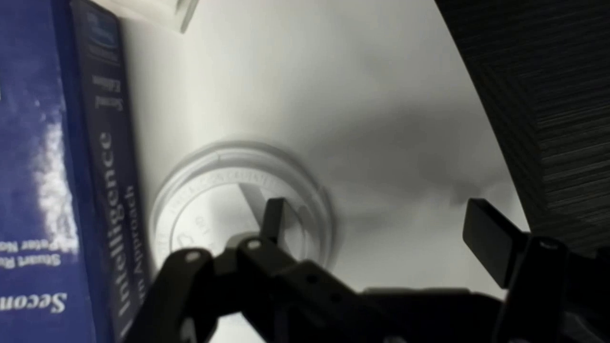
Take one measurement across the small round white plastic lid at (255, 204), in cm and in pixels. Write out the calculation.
Real size ≈ 8.5 cm
Edges: (153, 207), (327, 202)
Size in pixels = √((327 − 153)² + (207 − 202)²) = 174 px
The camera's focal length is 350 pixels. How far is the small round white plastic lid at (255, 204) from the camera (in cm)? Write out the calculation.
Depth = focal length × real size ÷ size in pixels = 350 × 8.5 ÷ 174 = 17.1 cm
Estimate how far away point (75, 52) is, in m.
0.124
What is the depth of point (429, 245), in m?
0.186
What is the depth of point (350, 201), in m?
0.179
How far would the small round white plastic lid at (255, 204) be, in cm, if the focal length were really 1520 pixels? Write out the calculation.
Depth = focal length × real size ÷ size in pixels = 1520 × 8.5 ÷ 174 = 74.3 cm
